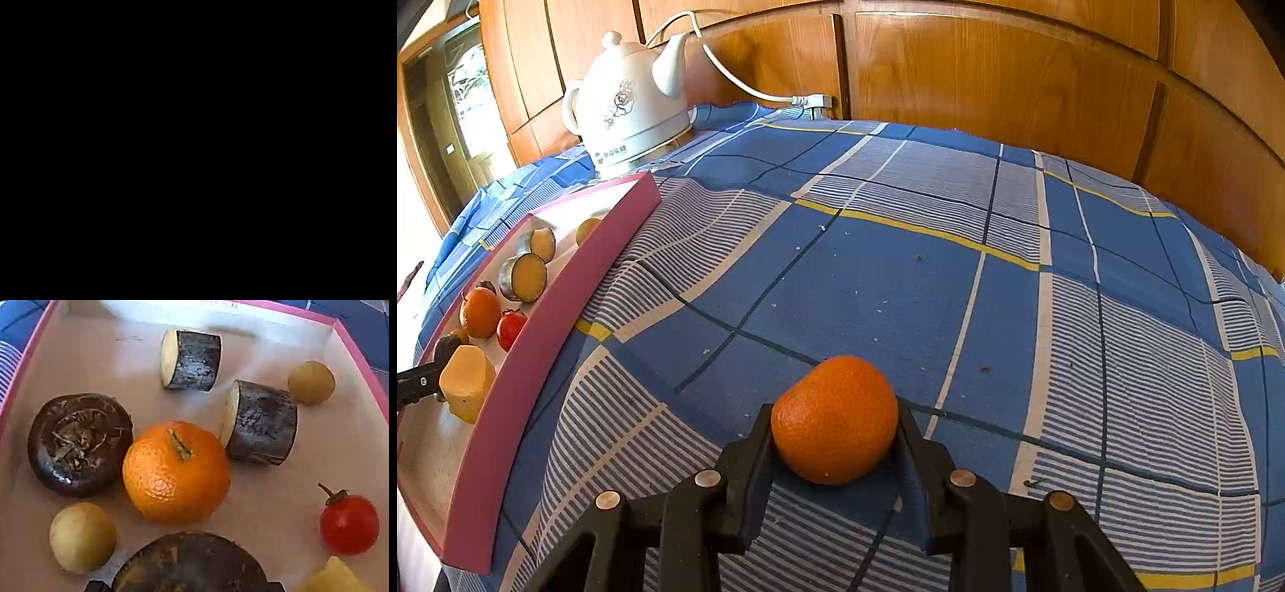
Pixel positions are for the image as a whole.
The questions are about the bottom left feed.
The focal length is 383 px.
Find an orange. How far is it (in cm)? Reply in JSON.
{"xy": [175, 472], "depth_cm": 12.7}
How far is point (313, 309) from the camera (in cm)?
29.6
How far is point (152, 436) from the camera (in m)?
0.133
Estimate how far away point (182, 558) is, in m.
0.112
